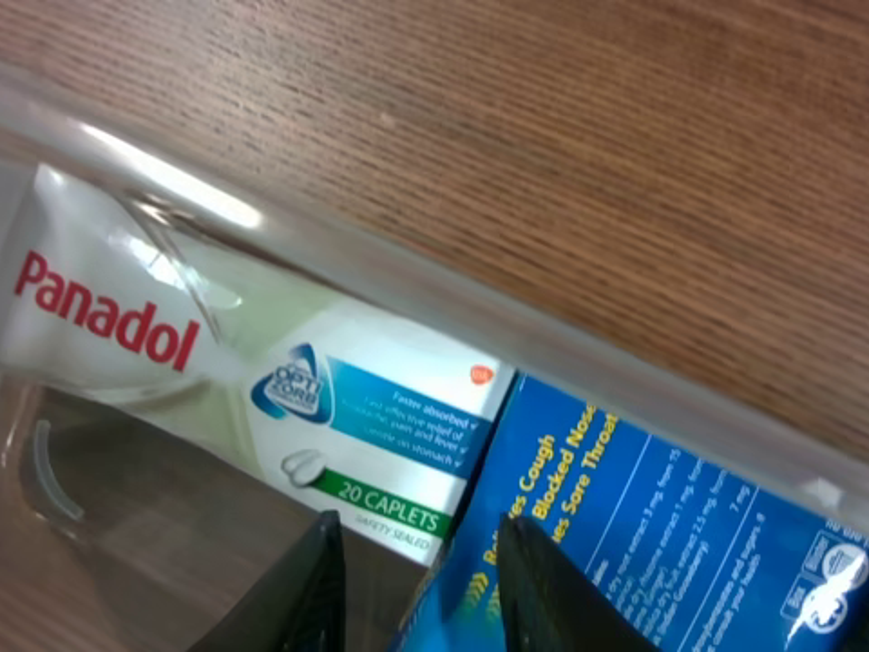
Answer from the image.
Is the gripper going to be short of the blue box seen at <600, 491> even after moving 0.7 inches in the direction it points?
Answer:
yes
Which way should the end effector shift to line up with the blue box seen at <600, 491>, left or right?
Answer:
Right, that's it.
